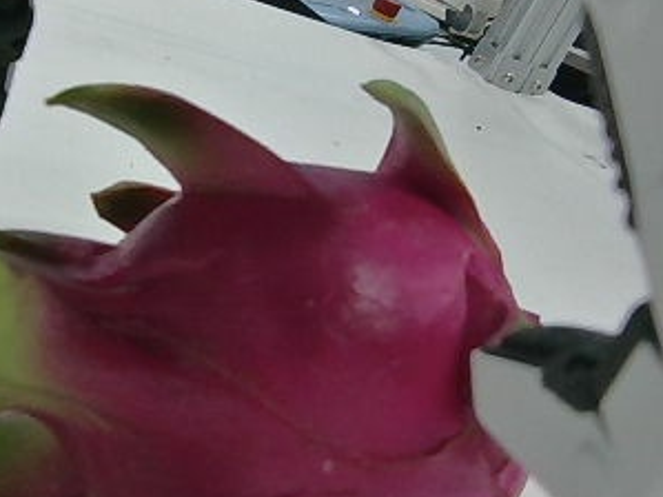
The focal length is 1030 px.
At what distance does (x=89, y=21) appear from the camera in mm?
509

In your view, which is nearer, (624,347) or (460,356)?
(624,347)

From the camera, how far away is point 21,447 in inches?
8.91

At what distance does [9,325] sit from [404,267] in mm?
68

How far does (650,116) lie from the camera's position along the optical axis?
85mm

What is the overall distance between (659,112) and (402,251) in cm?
10.3

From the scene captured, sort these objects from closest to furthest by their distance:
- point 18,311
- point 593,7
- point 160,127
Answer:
point 593,7 → point 18,311 → point 160,127

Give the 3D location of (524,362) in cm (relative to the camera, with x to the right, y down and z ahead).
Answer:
(2.3, 1.3, 12.4)

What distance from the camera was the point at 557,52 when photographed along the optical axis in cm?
79.7

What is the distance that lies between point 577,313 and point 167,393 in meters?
0.347

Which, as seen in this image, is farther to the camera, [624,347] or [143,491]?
[143,491]

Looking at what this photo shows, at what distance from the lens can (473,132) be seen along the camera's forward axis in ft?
2.164

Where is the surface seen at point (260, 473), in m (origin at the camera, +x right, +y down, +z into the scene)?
(-0.012, 0.037, 0.173)

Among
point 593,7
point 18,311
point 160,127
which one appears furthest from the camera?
point 160,127

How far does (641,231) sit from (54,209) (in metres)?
0.284

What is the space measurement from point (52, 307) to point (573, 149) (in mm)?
618

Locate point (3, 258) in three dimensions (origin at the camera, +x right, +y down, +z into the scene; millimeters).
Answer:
(-52, 2, 160)

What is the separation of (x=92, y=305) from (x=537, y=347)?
80 millimetres

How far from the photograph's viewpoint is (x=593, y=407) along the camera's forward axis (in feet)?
0.360

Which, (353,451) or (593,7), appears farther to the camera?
(353,451)

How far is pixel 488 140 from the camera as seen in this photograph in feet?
2.171

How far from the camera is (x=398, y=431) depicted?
0.177 meters

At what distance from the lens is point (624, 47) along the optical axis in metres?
0.086
